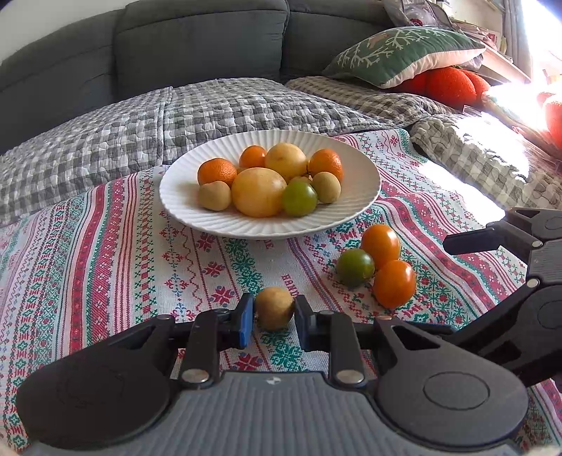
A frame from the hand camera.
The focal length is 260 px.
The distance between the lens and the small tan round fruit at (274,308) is 14.1cm.
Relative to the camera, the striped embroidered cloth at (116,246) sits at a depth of 21.7cm.
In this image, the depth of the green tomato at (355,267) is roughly 17.6cm.
